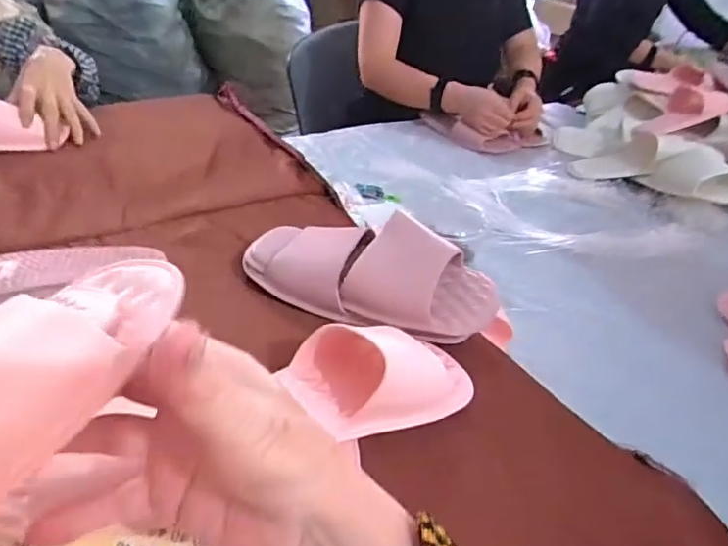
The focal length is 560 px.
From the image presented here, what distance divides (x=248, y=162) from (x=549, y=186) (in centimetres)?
57.1

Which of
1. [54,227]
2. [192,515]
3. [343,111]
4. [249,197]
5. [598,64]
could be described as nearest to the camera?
[192,515]

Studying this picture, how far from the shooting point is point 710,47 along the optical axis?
2.04 m

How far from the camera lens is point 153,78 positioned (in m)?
2.55

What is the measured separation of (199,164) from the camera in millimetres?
756

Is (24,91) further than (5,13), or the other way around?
(5,13)

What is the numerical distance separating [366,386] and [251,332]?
0.547ft

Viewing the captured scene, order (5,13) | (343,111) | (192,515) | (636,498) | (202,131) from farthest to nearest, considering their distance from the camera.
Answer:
(343,111) > (5,13) > (202,131) > (636,498) > (192,515)

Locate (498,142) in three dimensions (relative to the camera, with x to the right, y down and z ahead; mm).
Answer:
(290, -282, 1214)

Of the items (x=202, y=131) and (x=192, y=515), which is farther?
(x=202, y=131)

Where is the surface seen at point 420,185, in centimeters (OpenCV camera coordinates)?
(10.0, -15.4, 98.8)

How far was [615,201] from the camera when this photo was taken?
1.00 m

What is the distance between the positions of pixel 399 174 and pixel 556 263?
0.33m

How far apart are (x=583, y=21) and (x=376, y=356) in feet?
6.59

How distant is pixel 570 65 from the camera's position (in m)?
2.03

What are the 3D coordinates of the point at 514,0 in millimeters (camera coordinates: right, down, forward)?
(398, -720, 1484)

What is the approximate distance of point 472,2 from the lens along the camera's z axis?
4.901 ft

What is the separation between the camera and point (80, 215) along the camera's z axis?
2.090 ft

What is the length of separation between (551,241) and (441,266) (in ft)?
1.43

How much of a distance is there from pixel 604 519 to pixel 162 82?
8.797ft

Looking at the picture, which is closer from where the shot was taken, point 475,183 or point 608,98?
point 475,183

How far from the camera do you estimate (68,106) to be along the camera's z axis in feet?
2.56

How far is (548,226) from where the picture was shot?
2.940 ft
